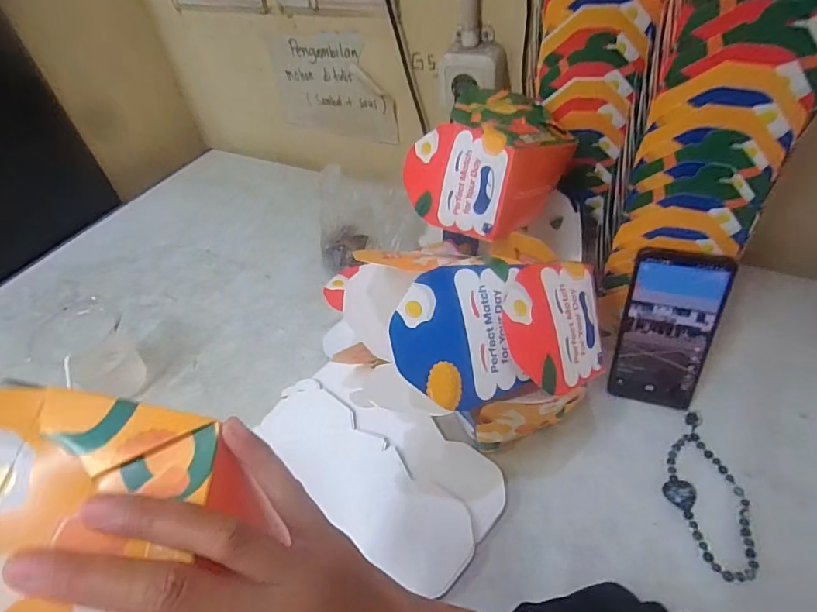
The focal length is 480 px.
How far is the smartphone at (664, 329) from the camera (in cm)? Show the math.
Opposite edges: (689, 252), (651, 404)
Physical size across the view ≈ 14.7 cm
Apparent size = √((689 − 651)² + (404 − 252)²) = 157 px
Depth = focal length × physical size / apparent size = 480 × 14.7 / 157 = 44.9 cm
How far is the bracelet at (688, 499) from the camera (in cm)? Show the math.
Opposite edges: (674, 442), (754, 577)
Physical size across the view ≈ 14.0 cm
Apparent size = √((754 − 674)² + (577 − 442)²) = 157 px
Depth = focal length × physical size / apparent size = 480 × 14.0 / 157 = 42.8 cm
